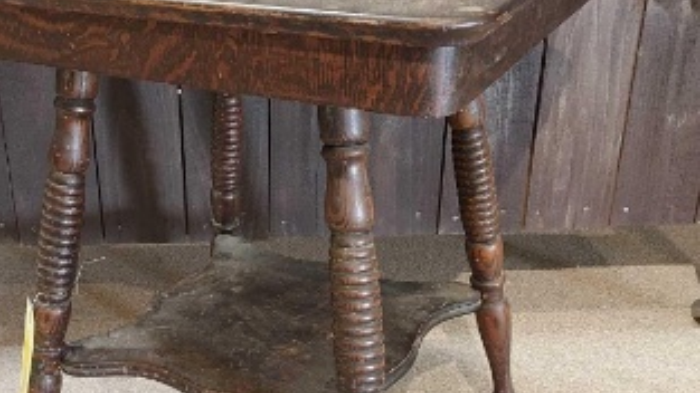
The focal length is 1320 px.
### Can you see whether the lower shelf at [260, 338] or pixel [589, 81] is farther from the camera?
A. pixel [589, 81]
B. the lower shelf at [260, 338]
A

### Give me the depth of pixel [667, 333].
A. 1119 centimeters
B. 192 centimeters
C. 346 centimeters
D. 622 centimeters
B

### How far from the lower shelf at [260, 338] is pixel [589, 81]?
A. 65 centimeters
B. 30 centimeters
C. 139 centimeters
D. 296 centimeters
A

### What distance is pixel [515, 97] from the camera at?
A. 185 centimeters
B. 84 centimeters
A

### is pixel [537, 168] further away than 100 centimeters from cam
A. No
B. Yes
B

### how far is pixel [515, 97] from pixel [537, 168] in real life
A. 12 centimeters
B. 43 centimeters
C. 22 centimeters
D. 82 centimeters
A

